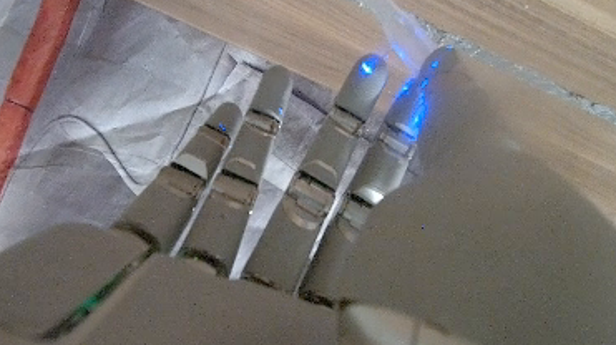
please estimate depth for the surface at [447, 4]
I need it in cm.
22.8 cm
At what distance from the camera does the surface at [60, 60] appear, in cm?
46.6 cm
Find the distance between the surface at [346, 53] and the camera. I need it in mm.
365 mm
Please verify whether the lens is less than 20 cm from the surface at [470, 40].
no
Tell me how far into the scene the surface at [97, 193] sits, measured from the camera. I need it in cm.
47.0 cm
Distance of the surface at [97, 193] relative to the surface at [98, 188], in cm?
0.6 cm
